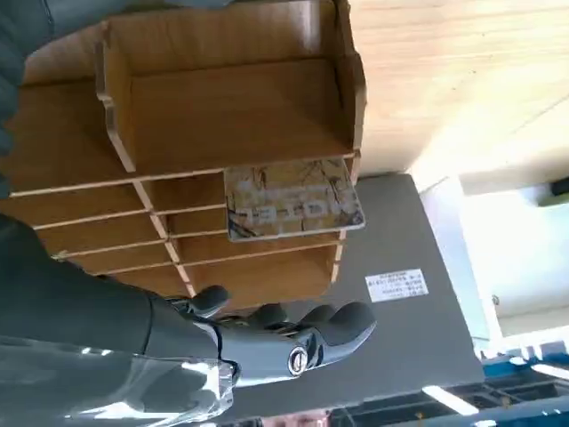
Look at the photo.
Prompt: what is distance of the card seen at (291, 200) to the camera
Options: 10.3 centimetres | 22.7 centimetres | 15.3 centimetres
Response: 15.3 centimetres

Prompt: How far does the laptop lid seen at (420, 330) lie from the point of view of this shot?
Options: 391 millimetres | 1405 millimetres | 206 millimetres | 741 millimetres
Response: 391 millimetres

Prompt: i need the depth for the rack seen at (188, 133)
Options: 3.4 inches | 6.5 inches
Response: 6.5 inches

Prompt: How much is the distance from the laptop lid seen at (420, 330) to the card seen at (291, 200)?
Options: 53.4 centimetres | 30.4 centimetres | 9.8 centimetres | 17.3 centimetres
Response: 30.4 centimetres

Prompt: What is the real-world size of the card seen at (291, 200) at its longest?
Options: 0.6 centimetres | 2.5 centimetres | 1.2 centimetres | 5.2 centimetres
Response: 5.2 centimetres

